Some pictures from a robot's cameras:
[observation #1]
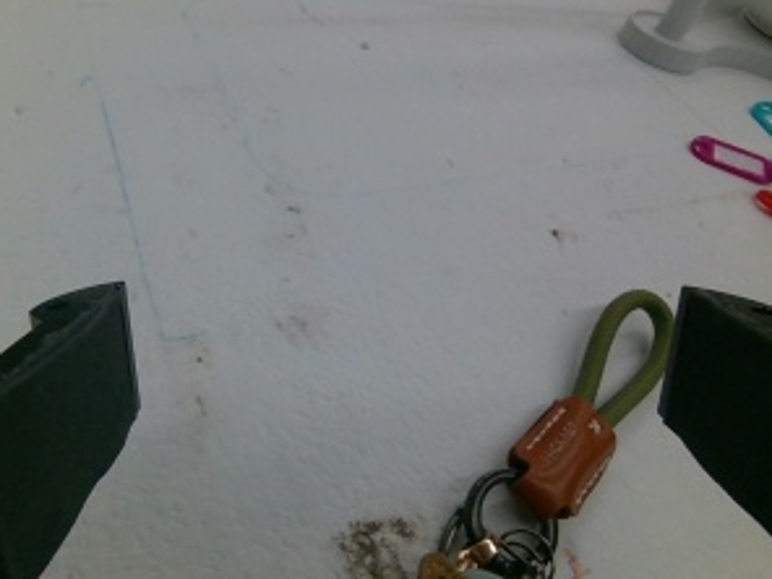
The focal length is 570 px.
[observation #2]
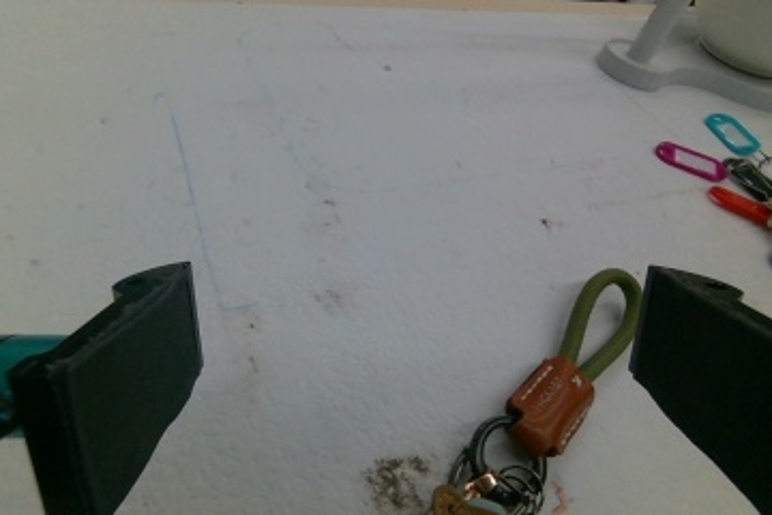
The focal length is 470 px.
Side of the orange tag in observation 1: right.
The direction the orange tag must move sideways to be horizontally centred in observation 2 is left.
